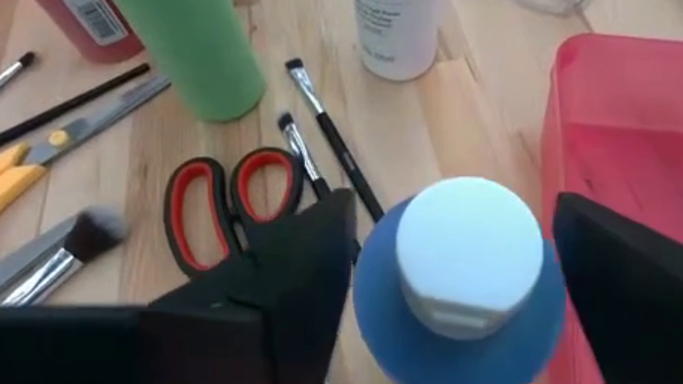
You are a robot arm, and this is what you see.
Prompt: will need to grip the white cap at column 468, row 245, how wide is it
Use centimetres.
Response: 2.6

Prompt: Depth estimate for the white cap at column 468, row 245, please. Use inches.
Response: 3.5

